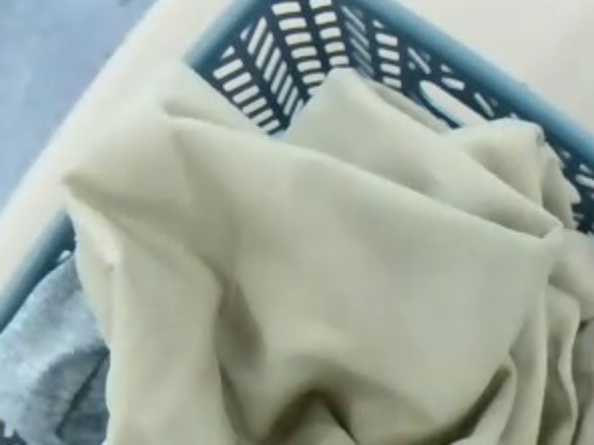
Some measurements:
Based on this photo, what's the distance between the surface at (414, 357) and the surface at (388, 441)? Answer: 3.1 centimetres
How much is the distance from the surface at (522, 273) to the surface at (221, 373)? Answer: 9.3 centimetres
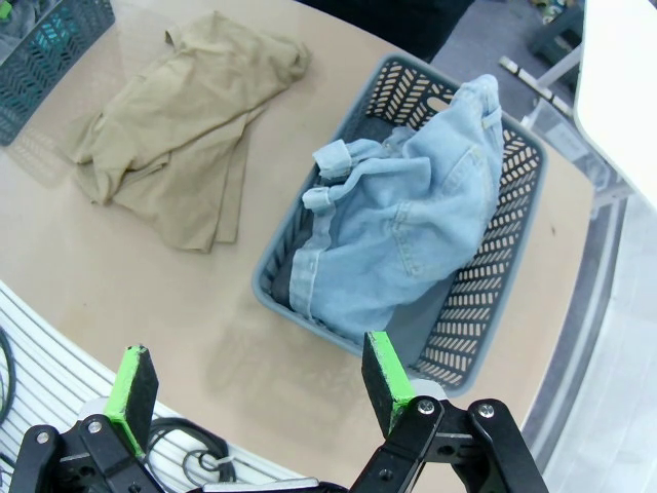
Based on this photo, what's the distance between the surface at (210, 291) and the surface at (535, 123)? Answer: 174.5 centimetres
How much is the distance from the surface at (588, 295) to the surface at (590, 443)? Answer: 73.5 centimetres
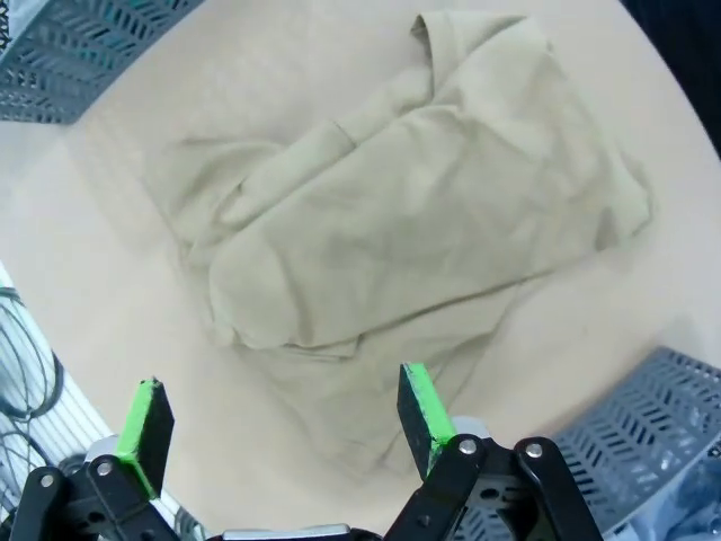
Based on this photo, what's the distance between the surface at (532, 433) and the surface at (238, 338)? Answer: 24.0 centimetres
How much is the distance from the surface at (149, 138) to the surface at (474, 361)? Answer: 30.2 centimetres
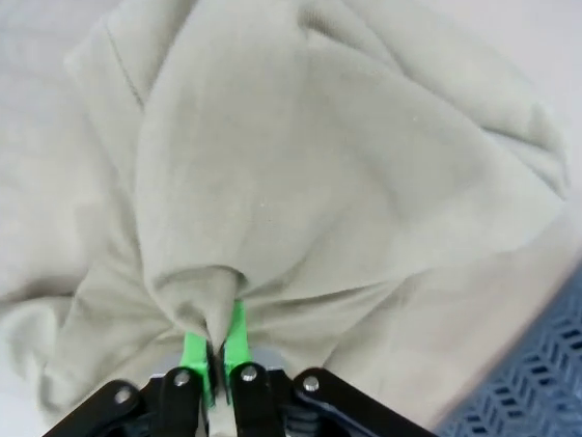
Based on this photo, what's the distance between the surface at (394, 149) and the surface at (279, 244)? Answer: 5.6 centimetres
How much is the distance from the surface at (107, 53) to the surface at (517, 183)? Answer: 17.2 centimetres
